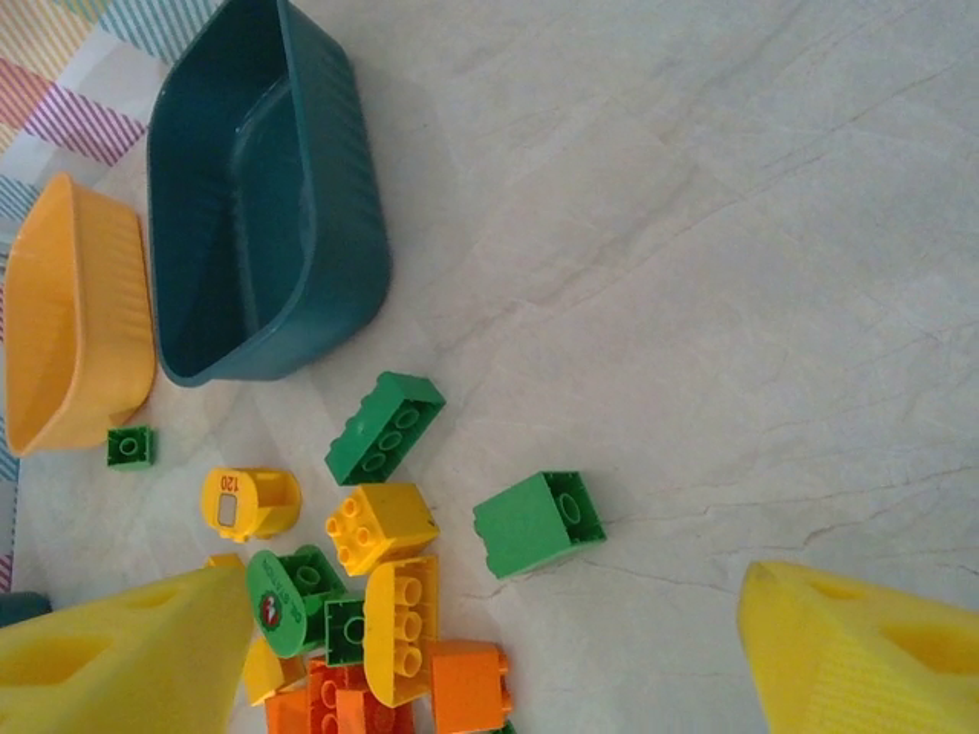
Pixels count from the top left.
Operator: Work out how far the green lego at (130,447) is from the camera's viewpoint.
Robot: The green lego at (130,447) sits about 0.492 meters away.
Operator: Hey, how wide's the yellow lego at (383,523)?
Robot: About 0.048 meters.
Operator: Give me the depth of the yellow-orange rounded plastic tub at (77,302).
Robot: The depth is 0.466 meters.
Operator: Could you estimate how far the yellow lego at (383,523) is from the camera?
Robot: Approximately 0.279 meters.
